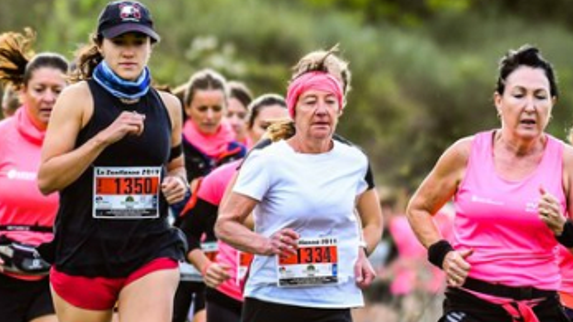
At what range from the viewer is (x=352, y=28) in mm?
65173

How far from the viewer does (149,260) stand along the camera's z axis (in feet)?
46.3

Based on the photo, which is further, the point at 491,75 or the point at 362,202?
the point at 491,75

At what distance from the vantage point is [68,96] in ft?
46.4

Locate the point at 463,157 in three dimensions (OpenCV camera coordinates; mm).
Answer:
(843, -16, 14855)

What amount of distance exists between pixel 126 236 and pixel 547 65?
232 centimetres

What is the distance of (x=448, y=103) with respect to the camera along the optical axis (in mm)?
60031

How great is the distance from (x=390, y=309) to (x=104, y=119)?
705 inches

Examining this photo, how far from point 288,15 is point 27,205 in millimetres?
44317

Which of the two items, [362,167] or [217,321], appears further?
[217,321]

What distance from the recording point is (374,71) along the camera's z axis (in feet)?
193

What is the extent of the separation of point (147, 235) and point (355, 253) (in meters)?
1.39

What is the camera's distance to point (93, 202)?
14078 millimetres

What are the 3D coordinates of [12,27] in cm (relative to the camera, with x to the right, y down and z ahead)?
(-479, -234, 5408)

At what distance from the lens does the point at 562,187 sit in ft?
47.5

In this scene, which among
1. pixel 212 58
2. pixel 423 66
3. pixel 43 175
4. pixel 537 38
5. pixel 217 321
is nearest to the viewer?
pixel 43 175

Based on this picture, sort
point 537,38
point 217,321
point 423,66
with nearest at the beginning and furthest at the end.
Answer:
1. point 217,321
2. point 423,66
3. point 537,38

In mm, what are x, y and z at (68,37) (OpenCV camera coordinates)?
(-3591, -2042, 51009)

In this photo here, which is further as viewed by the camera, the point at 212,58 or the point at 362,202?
the point at 212,58

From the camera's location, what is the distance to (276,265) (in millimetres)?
14991

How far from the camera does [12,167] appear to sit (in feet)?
55.5

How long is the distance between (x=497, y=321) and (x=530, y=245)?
39cm

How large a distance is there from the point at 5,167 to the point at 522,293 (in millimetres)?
3806
